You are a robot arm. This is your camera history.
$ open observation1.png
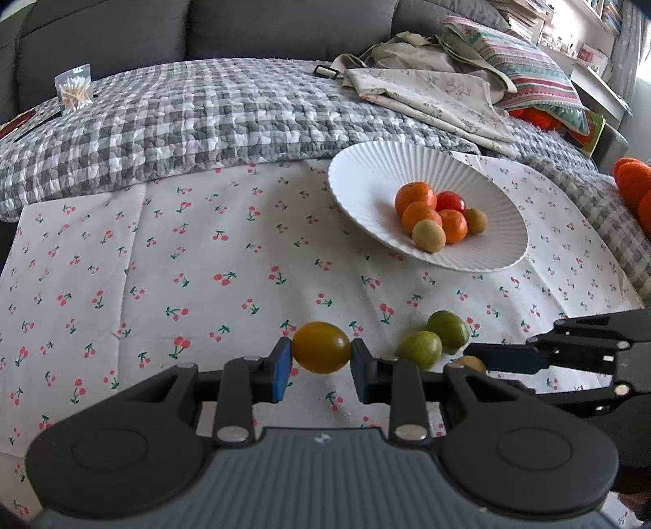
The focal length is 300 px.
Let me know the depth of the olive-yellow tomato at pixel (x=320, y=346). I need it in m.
0.139 m
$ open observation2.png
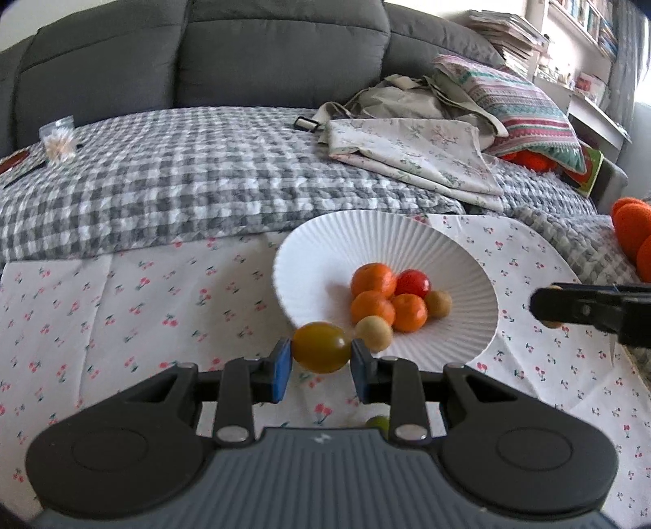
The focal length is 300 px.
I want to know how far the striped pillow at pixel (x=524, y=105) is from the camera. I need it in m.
0.512 m
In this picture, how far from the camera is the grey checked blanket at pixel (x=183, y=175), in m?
0.333 m
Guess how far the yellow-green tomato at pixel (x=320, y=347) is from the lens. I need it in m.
0.139 m
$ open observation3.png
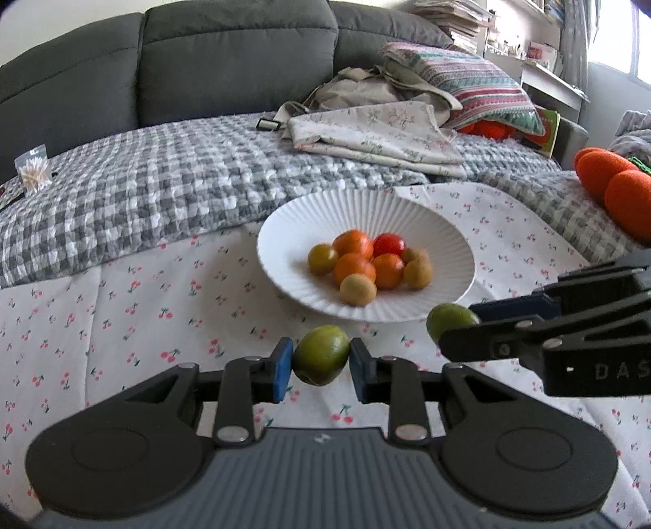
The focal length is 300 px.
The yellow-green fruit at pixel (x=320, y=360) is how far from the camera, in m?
0.137 m
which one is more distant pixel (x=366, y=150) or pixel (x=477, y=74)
Pixel (x=477, y=74)
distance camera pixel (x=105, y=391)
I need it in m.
0.189 m
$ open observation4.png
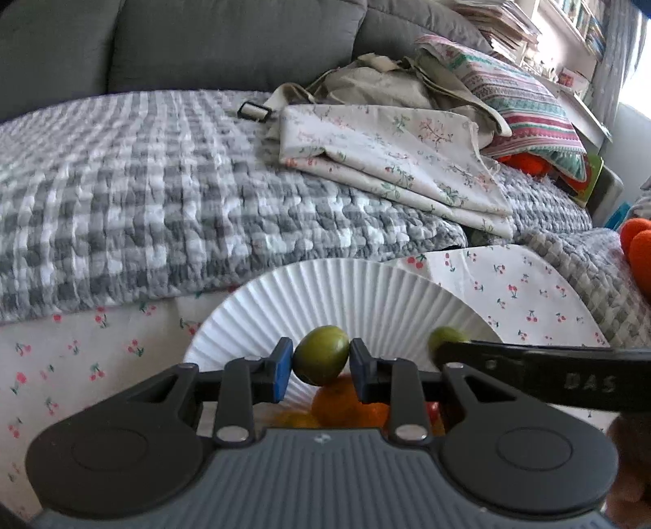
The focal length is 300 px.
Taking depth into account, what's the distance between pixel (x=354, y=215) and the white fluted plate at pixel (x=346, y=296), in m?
0.092 m
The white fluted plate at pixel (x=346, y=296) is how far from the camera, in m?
0.208 m
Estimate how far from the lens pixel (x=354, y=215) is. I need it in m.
0.268 m
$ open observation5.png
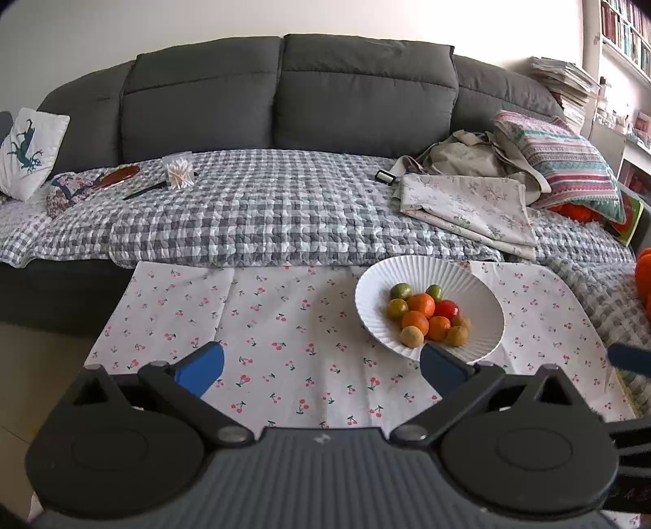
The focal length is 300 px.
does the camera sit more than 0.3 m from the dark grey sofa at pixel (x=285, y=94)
Yes
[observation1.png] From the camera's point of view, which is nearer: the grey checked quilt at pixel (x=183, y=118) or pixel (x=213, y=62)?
The grey checked quilt at pixel (x=183, y=118)
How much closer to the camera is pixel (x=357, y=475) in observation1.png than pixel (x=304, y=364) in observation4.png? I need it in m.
0.091 m
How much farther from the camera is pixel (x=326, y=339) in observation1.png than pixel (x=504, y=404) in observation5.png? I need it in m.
0.066 m
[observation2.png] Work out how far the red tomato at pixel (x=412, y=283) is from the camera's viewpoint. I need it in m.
0.274 m
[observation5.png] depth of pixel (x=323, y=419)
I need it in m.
0.296 m
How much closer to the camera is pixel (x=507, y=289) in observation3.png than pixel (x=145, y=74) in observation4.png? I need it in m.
0.158 m
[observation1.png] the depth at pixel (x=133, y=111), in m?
0.292 m
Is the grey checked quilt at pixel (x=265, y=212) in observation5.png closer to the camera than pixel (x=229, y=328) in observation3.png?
No
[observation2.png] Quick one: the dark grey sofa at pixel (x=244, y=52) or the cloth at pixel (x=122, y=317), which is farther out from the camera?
The dark grey sofa
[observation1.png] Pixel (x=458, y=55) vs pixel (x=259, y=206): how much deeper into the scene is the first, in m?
0.286 m
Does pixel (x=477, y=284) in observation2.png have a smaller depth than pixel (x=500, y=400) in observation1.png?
No
